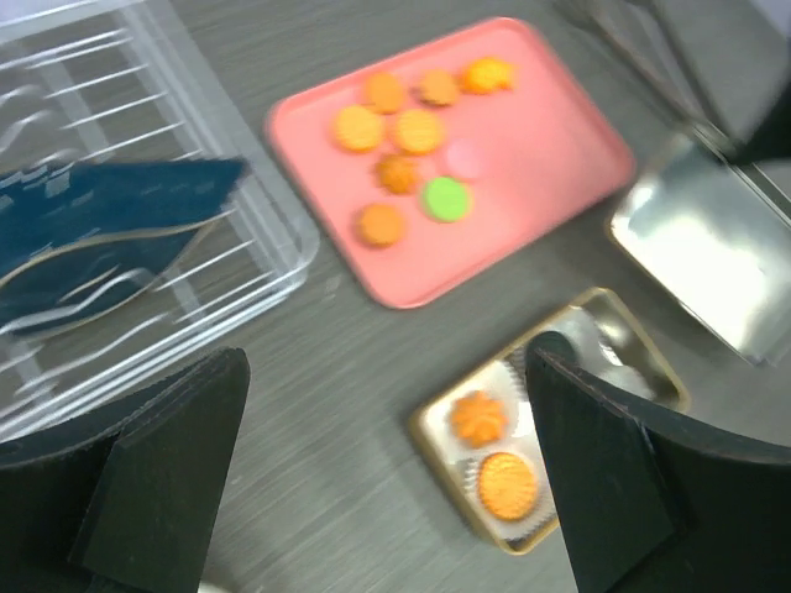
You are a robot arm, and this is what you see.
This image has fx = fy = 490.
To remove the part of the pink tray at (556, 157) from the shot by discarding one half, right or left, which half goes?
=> right
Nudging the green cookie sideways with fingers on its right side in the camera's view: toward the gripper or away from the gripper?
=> toward the gripper
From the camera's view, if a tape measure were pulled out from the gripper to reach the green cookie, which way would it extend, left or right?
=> right
